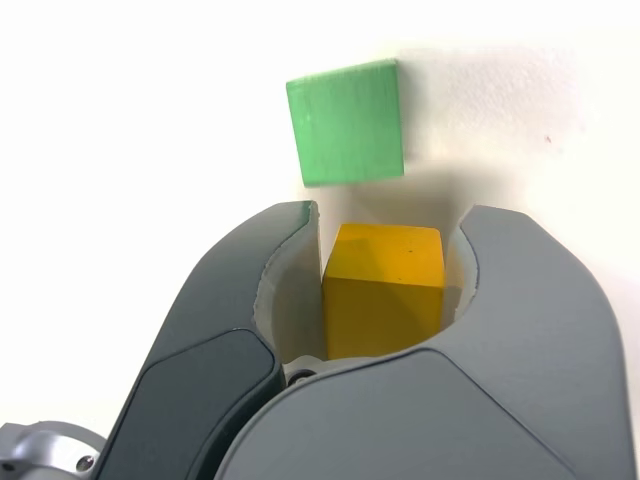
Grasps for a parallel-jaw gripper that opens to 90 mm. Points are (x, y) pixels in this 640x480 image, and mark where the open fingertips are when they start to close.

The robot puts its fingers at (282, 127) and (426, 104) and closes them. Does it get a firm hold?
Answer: Yes

